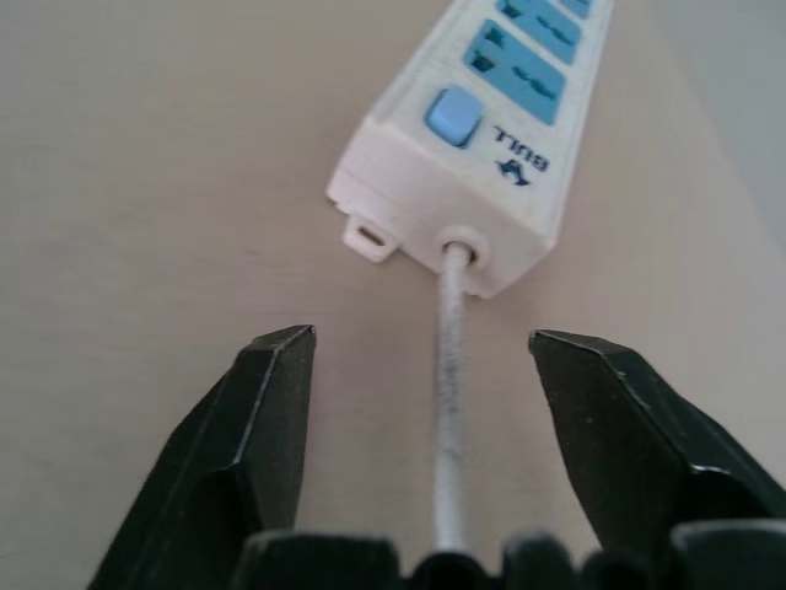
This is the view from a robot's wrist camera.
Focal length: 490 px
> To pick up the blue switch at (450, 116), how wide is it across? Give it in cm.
1.3 centimetres
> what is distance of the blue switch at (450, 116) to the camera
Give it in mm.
120 millimetres
